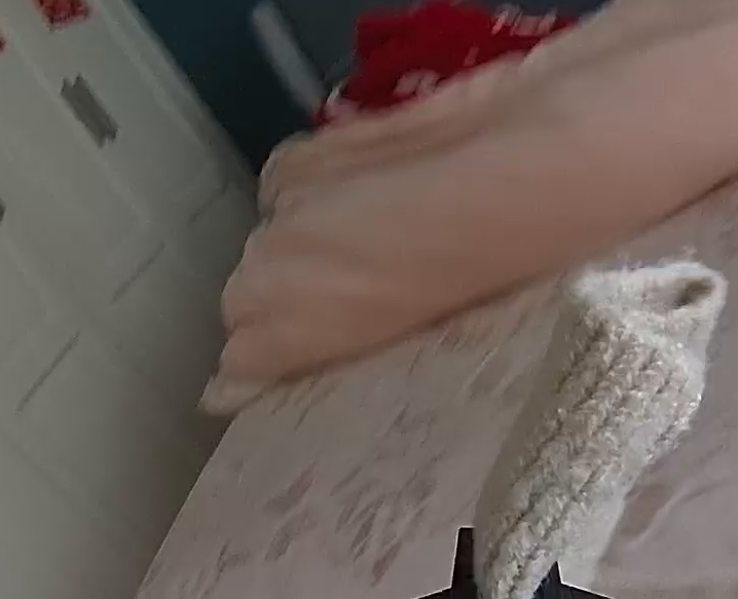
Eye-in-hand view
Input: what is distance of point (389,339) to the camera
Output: 0.77 metres
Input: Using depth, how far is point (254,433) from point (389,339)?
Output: 0.22 metres
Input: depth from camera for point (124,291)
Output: 1.54 metres
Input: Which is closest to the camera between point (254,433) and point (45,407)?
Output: Point (254,433)
